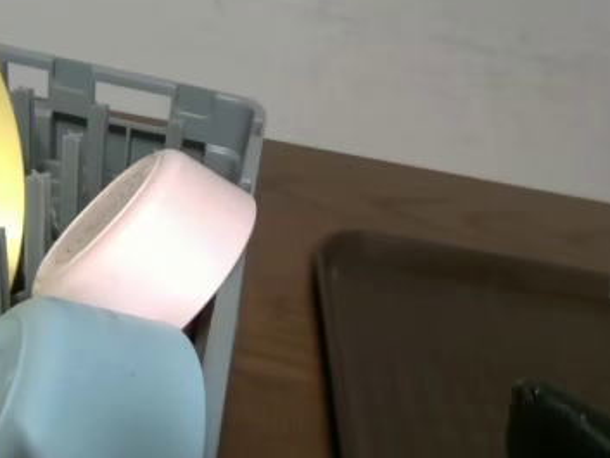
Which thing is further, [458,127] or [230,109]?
[458,127]

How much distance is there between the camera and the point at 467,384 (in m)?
0.370

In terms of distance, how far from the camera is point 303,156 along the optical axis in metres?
0.607

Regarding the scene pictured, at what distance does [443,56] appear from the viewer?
588 millimetres

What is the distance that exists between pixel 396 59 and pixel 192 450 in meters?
0.508

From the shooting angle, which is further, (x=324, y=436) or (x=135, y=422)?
(x=324, y=436)

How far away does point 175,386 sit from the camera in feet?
0.525

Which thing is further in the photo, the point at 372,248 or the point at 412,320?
the point at 372,248

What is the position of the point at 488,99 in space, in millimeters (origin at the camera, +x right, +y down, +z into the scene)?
(192, -138, 618)

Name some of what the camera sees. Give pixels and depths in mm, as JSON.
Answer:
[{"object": "dish rack", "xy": [220, 125], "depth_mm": 429}, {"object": "light-blue bowl", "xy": [97, 408], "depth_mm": 139}]

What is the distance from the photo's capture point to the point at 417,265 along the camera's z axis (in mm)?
468

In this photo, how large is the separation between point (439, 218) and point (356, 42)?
19.5 centimetres

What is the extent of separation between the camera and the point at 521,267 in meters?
0.494

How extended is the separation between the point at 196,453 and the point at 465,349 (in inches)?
11.07

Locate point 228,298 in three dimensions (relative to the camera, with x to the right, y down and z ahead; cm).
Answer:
(-3.2, 2.8, 23.0)

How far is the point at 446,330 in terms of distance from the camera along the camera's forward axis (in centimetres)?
41.0

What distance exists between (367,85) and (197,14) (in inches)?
7.47

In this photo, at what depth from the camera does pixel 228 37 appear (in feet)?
1.843
